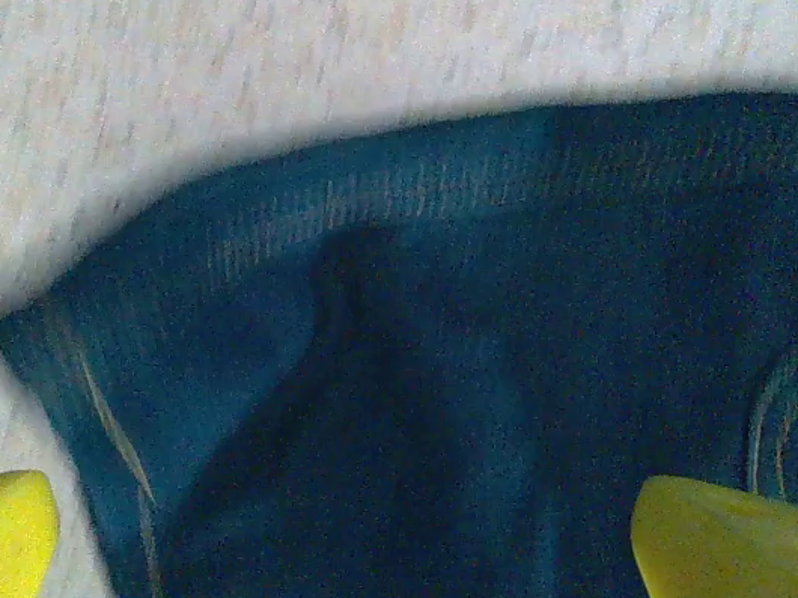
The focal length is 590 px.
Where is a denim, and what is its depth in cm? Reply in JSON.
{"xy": [365, 390], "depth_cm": 17.5}
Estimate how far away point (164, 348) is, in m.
0.180
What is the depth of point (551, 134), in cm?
16.9
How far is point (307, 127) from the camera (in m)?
0.181
